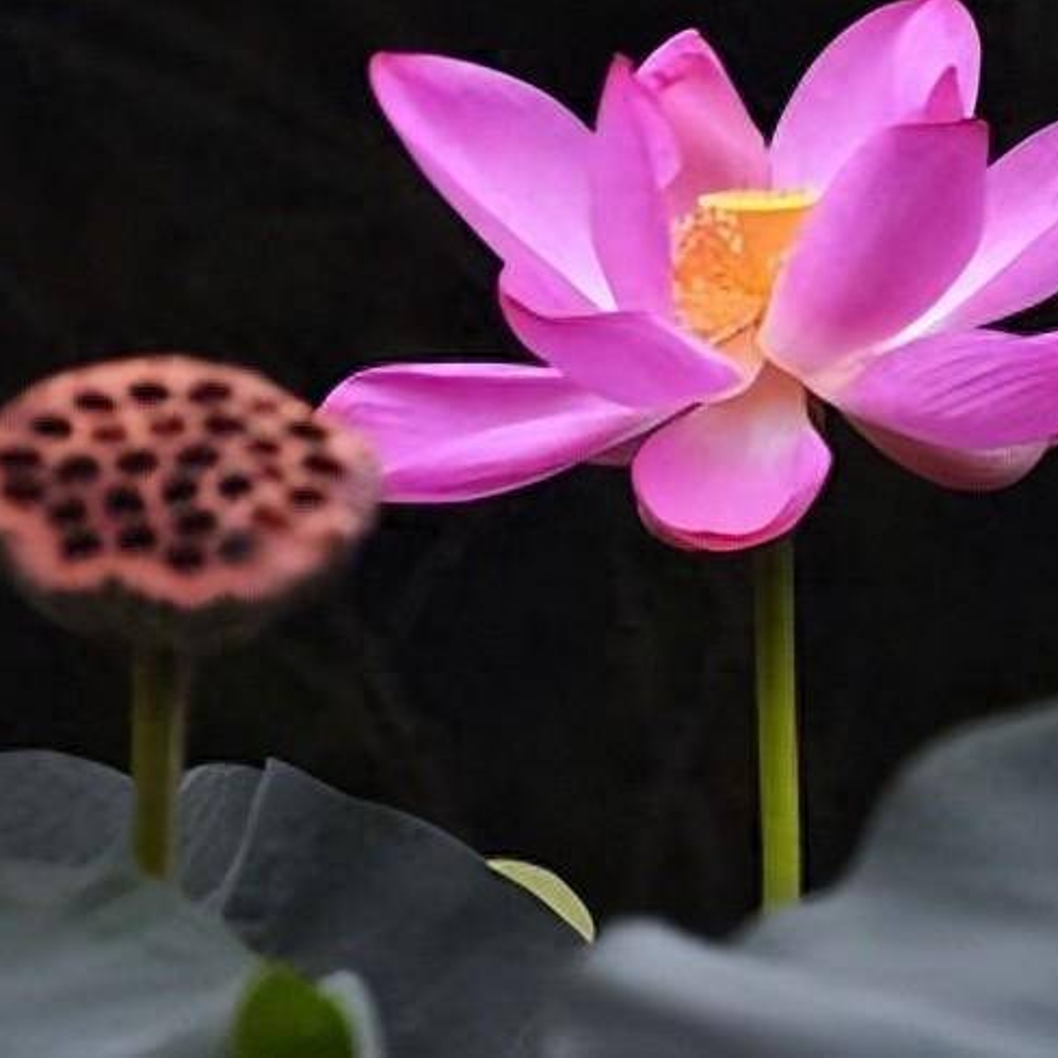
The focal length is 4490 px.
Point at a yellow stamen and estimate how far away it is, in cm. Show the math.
Location: (734, 256)
Edge pixels: (689, 329), (773, 191)
Apparent size = sqrt((773 - 689)**2 + (329 - 191)**2) = 162 px
Real size ~ 4.3 cm
Depth = focal length * real size / apparent size = 4490 * 4.3 / 162 = 119.2 cm
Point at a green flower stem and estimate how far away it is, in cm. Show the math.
Location: (777, 723)
Edge pixels: (773, 546), (782, 905)
Apparent size = sqrt((782 - 773)**2 + (905 - 546)**2) = 359 px
Real size ~ 8.3 cm
Depth = focal length * real size / apparent size = 4490 * 8.3 / 359 = 103.8 cm
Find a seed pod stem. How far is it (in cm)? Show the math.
Location: (156, 754)
Edge pixels: (154, 877), (161, 645)
Apparent size = sqrt((161 - 154)**2 + (877 - 645)**2) = 232 px
Real size ~ 4.5 cm
Depth = focal length * real size / apparent size = 4490 * 4.5 / 232 = 87.1 cm
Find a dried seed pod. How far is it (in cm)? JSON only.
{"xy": [165, 500], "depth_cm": 84.8}
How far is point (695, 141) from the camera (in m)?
1.207
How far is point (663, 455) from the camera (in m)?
1.100
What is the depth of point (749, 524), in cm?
105.3
